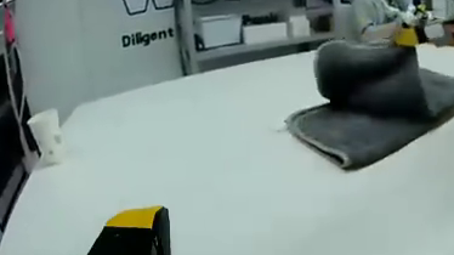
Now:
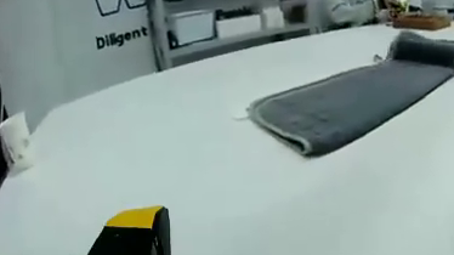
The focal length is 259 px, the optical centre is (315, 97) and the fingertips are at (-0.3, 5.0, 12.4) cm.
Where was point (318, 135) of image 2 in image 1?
[357, 149]
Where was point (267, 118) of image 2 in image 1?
[306, 131]
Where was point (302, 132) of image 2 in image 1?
[341, 147]
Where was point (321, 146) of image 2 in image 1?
[357, 160]
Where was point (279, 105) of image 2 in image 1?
[318, 118]
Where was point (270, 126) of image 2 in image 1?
[308, 140]
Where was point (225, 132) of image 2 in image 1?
[260, 143]
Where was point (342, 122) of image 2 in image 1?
[379, 137]
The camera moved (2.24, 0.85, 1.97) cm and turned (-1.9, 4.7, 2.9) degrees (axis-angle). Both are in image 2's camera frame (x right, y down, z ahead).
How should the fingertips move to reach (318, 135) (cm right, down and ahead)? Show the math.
In image 1: (357, 149)
Lens distortion: small
With the camera's turn undone = (357, 149) rotated by (1.9, -4.7, -2.9) degrees = (338, 138)
Parallax in x = 338 - 318 = 20 px
Pixels from centre = 338 - 315 = 23 px
Depth = (focal length * move right - pixels from centre * move ahead) / parallax = (259 * 2.24 - 23 * 1.97) / 20 = (580.16 - 45.31) / 20 = 534.85 / 20 = 26.7 cm
Right of the camera = (x - centre x) * depth / focal length = (318 - 315) * 26.7 / 259 = 0.3 cm
Down from the camera = (y - centre y) * depth / focal length = (135 - 97) * 26.7 / 259 = 3.9 cm
Offset = (right, down, depth) - fingertips = (0.3, 3.9, 26.7) - (-0.3, 5.0, 12.4) = (0.6, -1.1, 14.3) cm
Between the fingers? no
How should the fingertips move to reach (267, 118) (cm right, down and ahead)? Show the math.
In image 1: (306, 131)
Lens distortion: small
With the camera's turn undone = (306, 131) rotated by (1.9, -4.7, -2.9) degrees = (286, 123)
Parallax in x = 286 - 267 = 19 px
Pixels from centre = 286 - 315 = -29 px
Depth = (focal length * move right - pixels from centre * move ahead) / parallax = (259 * 2.24 - (-29) * 1.97) / 19 = (580.16 - (-57.13)) / 19 = 637.29 / 19 = 33.5 cm
Right of the camera = (x - centre x) * depth / focal length = (267 - 315) * 33.5 / 259 = -6.2 cm
Down from the camera = (y - centre y) * depth / focal length = (118 - 97) * 33.5 / 259 = 2.7 cm
Offset = (right, down, depth) - fingertips = (-6.2, 2.7, 33.5) - (-0.3, 5.0, 12.4) = (-5.9, -2.3, 21.1) cm
Between the fingers? no
